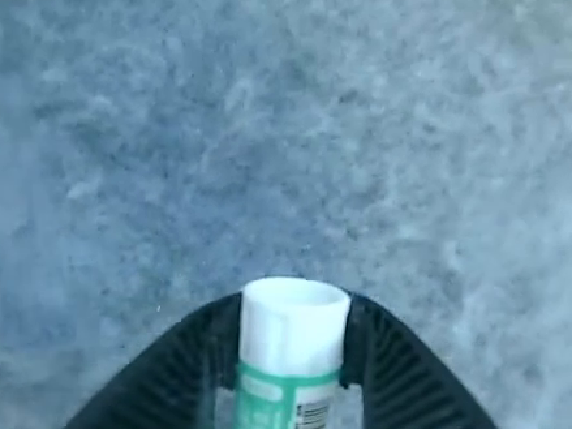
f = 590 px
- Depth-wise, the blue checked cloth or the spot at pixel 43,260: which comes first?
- I'd need a view that shows the blue checked cloth, and this one doesn't.
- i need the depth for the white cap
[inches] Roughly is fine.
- Roughly 4 inches from the viewpoint.
